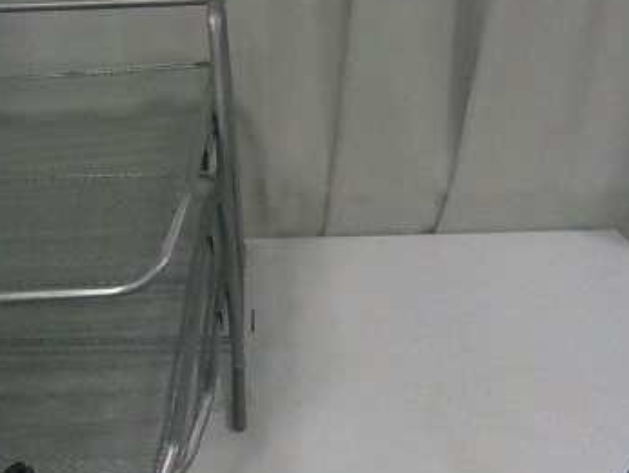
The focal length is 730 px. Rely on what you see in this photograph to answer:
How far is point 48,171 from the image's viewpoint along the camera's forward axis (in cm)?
65.8

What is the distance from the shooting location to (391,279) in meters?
0.674

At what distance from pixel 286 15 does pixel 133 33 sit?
0.428ft

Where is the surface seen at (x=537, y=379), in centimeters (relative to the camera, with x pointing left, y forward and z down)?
(-16.5, 54.8, 10.7)

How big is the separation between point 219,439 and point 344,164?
0.319 m

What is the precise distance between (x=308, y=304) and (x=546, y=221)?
273mm

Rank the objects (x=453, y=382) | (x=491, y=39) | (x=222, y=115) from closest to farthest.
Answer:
1. (x=222, y=115)
2. (x=453, y=382)
3. (x=491, y=39)

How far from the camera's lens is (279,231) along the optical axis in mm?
737

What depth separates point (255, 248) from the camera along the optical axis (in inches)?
28.49

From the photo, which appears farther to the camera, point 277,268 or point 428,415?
point 277,268

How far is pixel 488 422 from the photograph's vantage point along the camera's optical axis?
19.75 inches

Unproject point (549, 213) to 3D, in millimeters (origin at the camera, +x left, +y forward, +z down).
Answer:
(-231, 747, -21)

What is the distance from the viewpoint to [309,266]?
69.2 cm

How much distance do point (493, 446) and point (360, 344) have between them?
0.139 metres

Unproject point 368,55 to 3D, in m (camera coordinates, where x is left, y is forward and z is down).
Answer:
(-0.045, 0.652, -0.156)

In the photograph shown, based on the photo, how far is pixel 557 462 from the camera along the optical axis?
18.46 inches

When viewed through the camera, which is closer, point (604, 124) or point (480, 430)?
point (480, 430)

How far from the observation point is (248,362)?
55.2cm

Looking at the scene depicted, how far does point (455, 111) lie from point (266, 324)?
26.8 cm

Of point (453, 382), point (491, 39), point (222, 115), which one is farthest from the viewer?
point (491, 39)

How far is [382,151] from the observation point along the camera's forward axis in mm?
701

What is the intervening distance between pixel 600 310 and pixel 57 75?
20.00 inches

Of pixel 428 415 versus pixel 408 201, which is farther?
pixel 408 201
